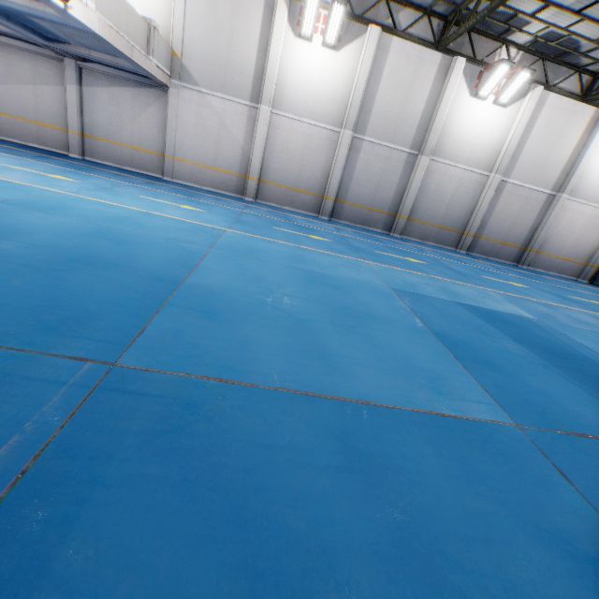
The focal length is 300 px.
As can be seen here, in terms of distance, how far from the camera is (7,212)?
5.23 meters

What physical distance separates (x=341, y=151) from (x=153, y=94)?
8692 mm

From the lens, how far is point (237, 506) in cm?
176

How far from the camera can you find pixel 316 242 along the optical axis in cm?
940

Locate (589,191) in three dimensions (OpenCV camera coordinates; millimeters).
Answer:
(15407, -5750, 15930)

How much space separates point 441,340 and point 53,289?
5256mm

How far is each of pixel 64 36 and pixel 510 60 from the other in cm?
1759

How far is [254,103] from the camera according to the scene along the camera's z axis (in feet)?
44.0

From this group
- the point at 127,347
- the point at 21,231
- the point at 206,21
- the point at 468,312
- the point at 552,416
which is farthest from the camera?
the point at 206,21

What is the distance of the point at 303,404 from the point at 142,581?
1543mm

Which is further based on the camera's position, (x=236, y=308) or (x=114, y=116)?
(x=114, y=116)

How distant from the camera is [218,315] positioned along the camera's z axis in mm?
3740

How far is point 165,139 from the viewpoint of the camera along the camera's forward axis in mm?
13766

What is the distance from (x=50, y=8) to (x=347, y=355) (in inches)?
394

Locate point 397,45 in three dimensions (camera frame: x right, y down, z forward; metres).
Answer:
(4.21, -10.94, 12.89)

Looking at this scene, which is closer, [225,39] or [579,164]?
[225,39]

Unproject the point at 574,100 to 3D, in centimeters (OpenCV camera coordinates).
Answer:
(1298, -940, 1416)

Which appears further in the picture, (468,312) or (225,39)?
(225,39)

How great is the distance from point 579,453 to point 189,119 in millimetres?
16244

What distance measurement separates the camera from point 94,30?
302 inches

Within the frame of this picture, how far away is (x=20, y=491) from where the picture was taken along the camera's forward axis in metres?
1.57

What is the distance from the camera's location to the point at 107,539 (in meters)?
1.47

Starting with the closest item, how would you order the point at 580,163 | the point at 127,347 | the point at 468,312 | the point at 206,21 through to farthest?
1. the point at 127,347
2. the point at 468,312
3. the point at 206,21
4. the point at 580,163
